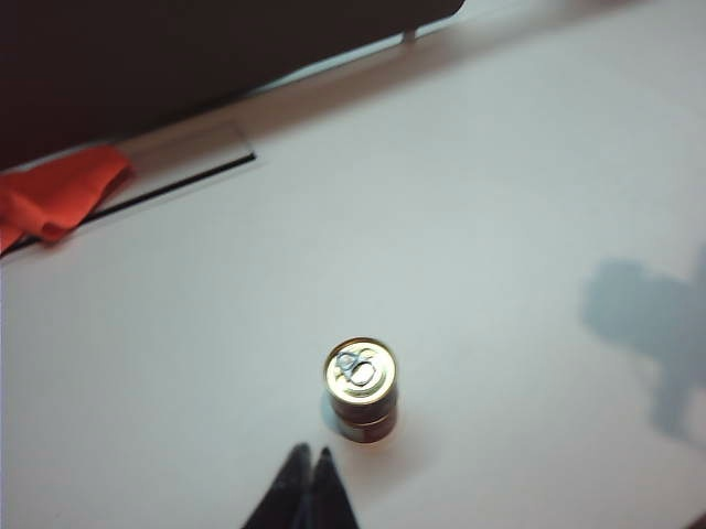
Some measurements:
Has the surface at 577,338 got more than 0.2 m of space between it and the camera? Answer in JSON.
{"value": true}
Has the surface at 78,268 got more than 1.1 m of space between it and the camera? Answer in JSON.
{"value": false}
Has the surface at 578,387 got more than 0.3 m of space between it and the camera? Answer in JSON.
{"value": true}
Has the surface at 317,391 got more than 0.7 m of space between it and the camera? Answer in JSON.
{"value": false}
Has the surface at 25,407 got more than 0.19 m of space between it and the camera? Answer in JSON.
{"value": true}
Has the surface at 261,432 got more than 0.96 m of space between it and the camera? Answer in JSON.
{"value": false}
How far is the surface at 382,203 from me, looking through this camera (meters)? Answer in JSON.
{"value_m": 0.580}
